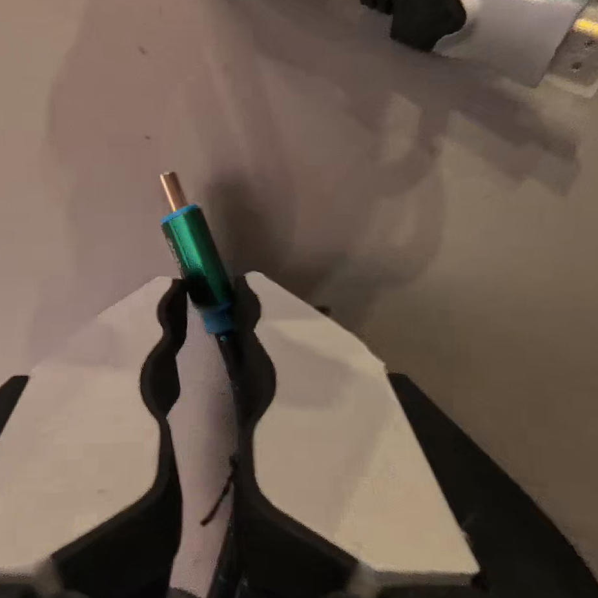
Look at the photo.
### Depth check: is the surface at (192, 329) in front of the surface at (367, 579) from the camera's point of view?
No

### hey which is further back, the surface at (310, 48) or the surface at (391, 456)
The surface at (310, 48)

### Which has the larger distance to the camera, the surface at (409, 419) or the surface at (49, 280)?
The surface at (49, 280)

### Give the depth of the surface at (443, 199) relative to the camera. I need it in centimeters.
About 14.5 cm

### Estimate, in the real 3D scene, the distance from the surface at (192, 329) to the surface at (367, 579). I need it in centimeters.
About 10.3 cm

